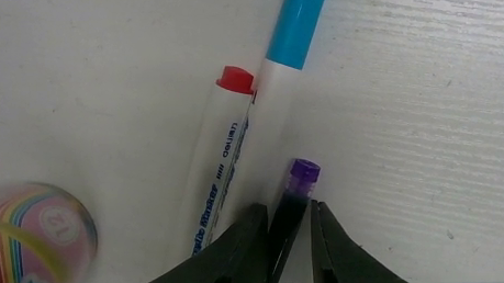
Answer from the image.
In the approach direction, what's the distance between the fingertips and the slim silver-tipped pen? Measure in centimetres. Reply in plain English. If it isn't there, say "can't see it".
can't see it

Find the purple pen. Give the pixel, then the depth in centimetres. If it isn't there, say "can't see it".
column 302, row 177, 14.7 cm

